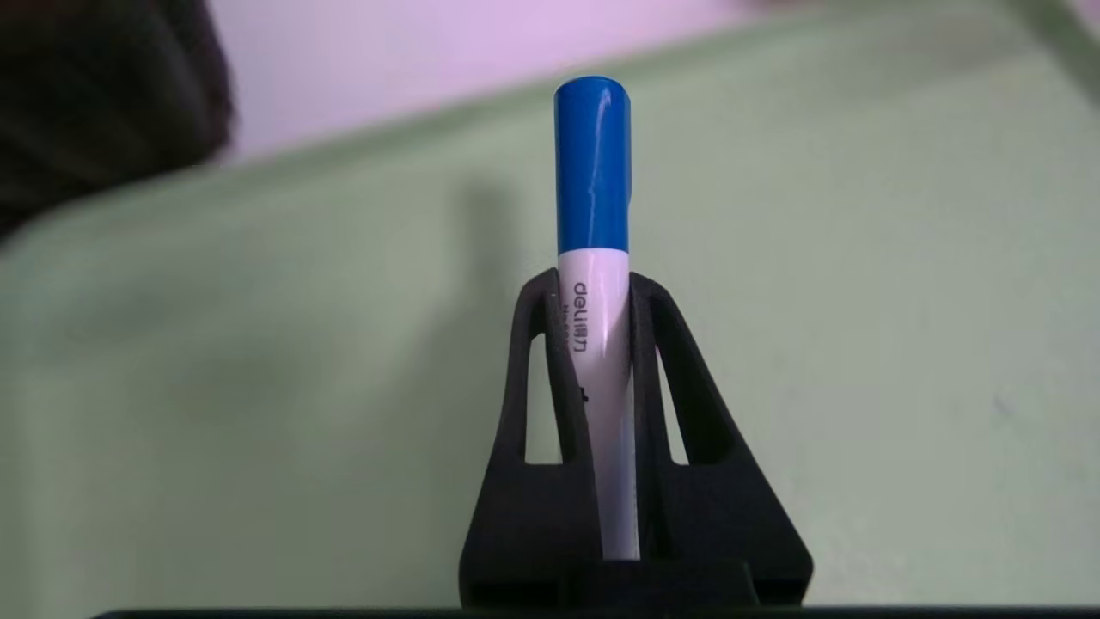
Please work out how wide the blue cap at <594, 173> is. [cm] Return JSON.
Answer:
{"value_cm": 1.6}
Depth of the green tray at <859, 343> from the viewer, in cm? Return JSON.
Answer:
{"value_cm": 17.2}
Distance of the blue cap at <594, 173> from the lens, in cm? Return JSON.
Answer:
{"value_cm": 11.8}
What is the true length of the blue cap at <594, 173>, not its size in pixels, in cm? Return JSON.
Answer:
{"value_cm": 3.7}
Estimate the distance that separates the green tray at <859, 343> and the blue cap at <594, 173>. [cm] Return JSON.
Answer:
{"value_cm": 11.0}
